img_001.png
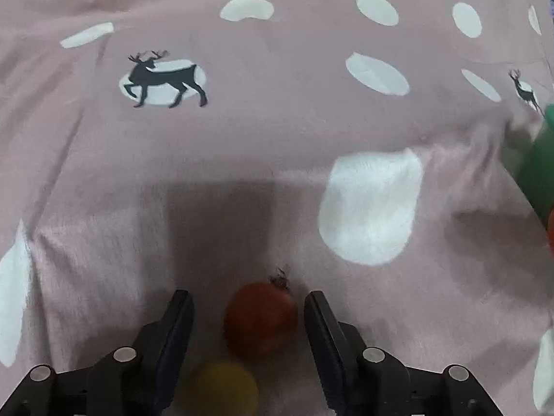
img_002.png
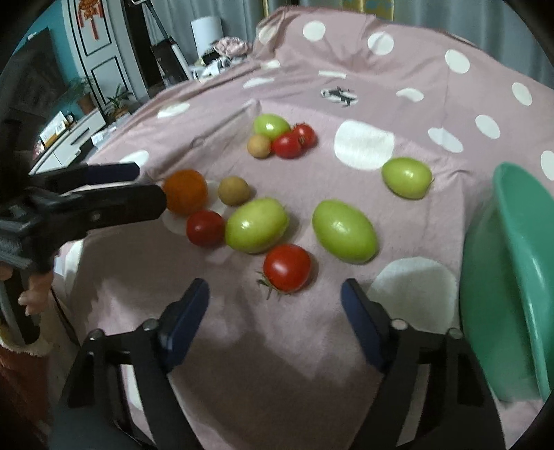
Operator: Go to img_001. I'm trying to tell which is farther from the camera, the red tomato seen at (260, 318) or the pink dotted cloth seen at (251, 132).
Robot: the pink dotted cloth
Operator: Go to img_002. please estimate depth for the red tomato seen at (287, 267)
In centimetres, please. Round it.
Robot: ~12 centimetres
